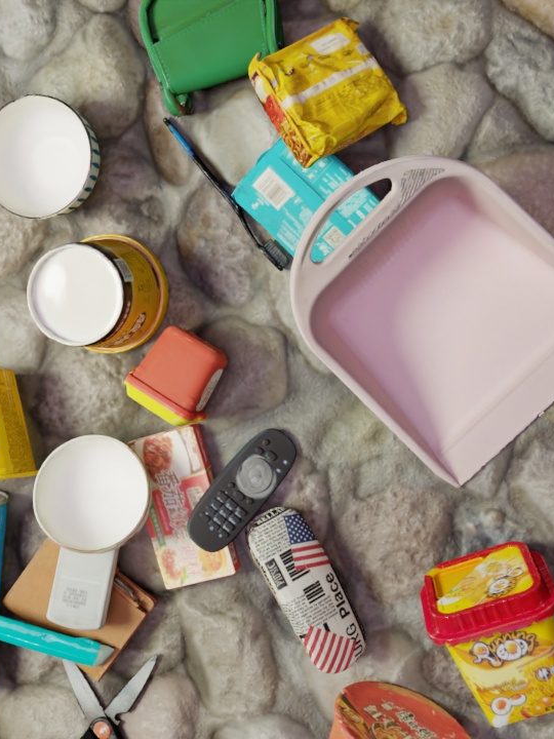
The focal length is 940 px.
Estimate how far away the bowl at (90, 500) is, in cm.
91.1
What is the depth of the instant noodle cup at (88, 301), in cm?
89.3
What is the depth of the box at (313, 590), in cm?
88.6
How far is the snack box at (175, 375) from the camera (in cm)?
89.5
